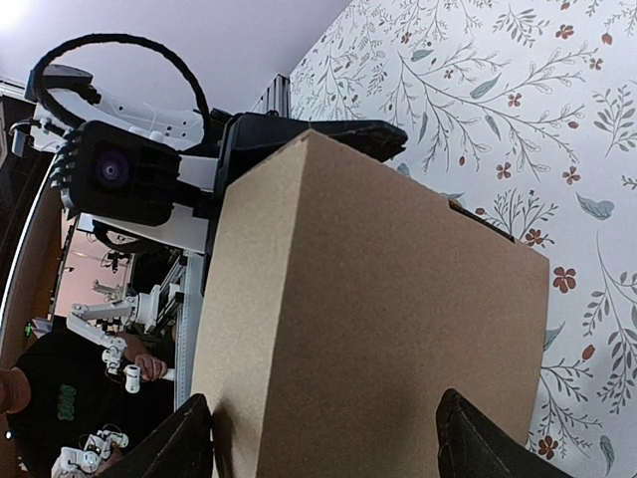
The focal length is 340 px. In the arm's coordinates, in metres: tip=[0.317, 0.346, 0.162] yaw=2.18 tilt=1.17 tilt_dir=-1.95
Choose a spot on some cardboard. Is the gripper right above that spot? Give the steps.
Cardboard: at (361, 299)
Spot straight below the gripper: (324, 412)
Error right in the picture ≈ 0.023 m
Error up in the picture ≈ 0.031 m
Picture right, in the arm's axes = (cos(yaw), sin(yaw)) = (cos(2.18), sin(2.18)) = (-0.572, 0.820)
Picture up, in the arm's axes = (-sin(yaw), cos(yaw)) = (-0.820, -0.572)
Move = error right × picture right + error up × picture up = 0.023 × (-0.572, 0.820) + 0.031 × (-0.820, -0.572) = (-0.039, 0.001) m
New position = tip + move = (0.317, 0.346) + (-0.039, 0.001) = (0.278, 0.347) m
Length of the move = √((-0.039)² + 0.001²) = 0.039 m
Lined up (within 0.02 m)? 0.039 ≥ 0.02, so no
